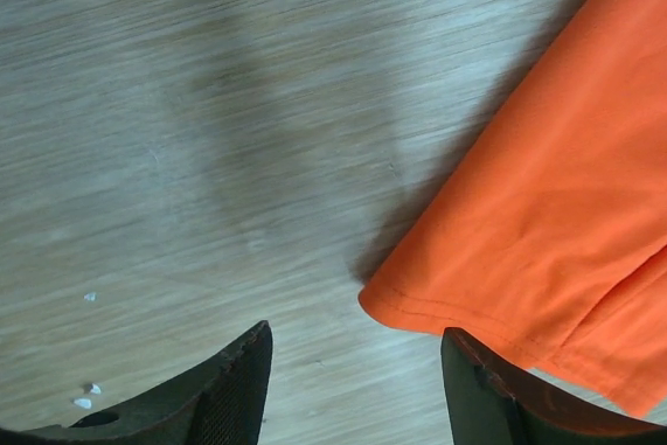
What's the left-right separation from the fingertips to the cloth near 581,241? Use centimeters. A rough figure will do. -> Roughly 9cm to the right.
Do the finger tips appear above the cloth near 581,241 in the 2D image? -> No.
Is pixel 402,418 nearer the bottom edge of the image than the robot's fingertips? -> Yes.
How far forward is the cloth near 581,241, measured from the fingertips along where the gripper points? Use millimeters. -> I'd say 49mm.
